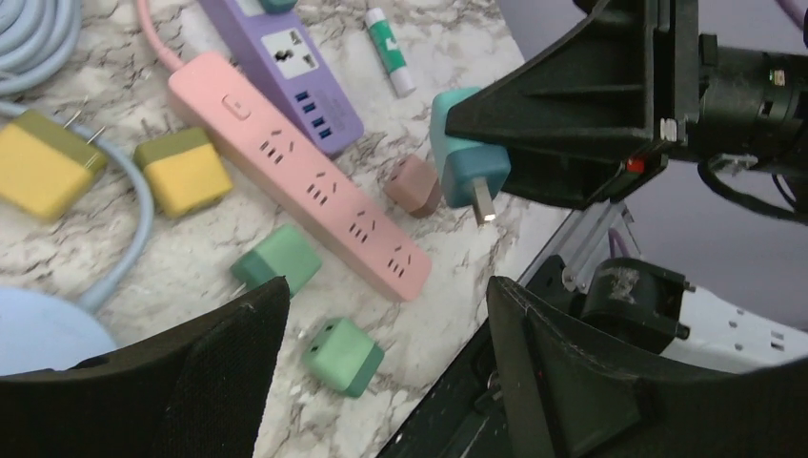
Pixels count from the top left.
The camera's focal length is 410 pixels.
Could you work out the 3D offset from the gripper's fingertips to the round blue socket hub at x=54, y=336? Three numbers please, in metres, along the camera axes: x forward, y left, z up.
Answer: (0.045, 0.161, -0.030)
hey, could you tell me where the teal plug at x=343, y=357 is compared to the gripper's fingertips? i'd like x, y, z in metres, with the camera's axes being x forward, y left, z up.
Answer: (0.136, 0.037, -0.067)
